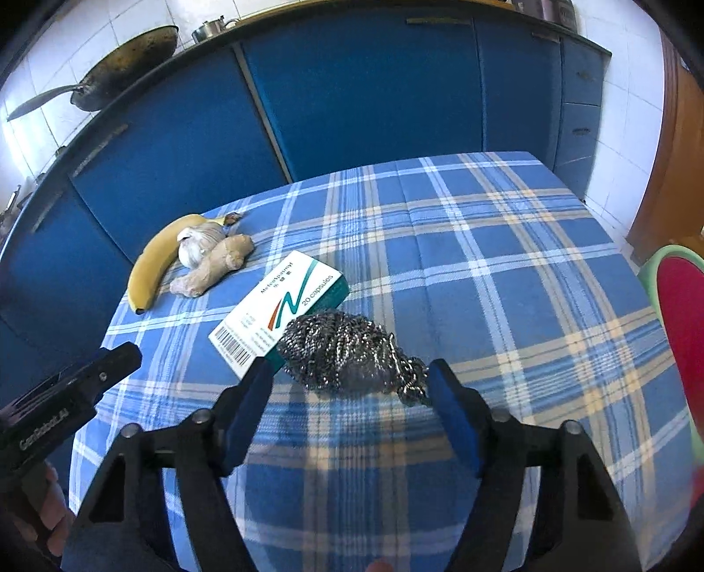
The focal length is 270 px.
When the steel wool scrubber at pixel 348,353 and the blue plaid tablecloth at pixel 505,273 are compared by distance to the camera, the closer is the steel wool scrubber.
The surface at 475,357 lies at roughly 13.2 cm from the camera.
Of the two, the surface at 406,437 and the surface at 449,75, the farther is the surface at 449,75.
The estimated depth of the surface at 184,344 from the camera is 18.9 cm.
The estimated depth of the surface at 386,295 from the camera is 17.2 cm.
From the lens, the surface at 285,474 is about 11.5 cm away.
